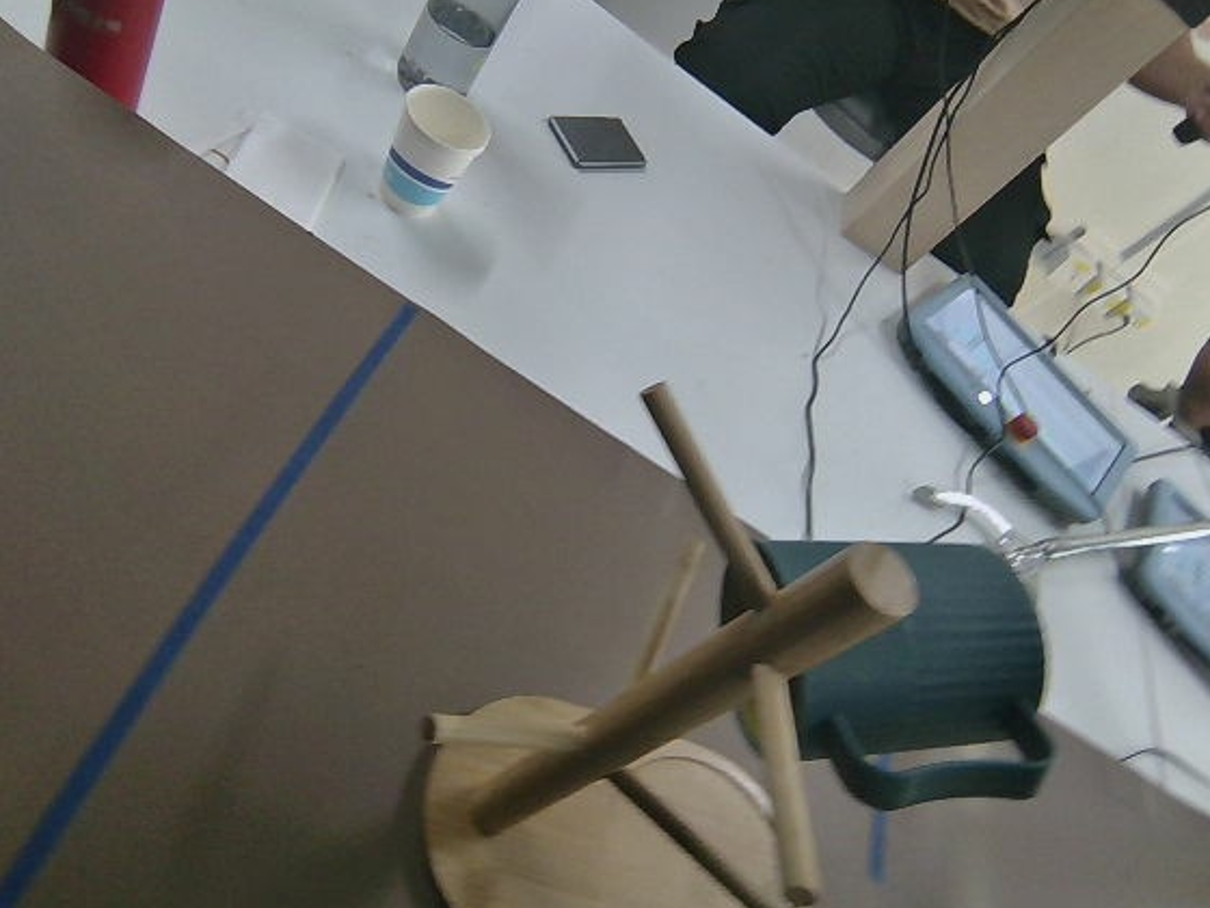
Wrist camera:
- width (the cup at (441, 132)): 6.1 cm
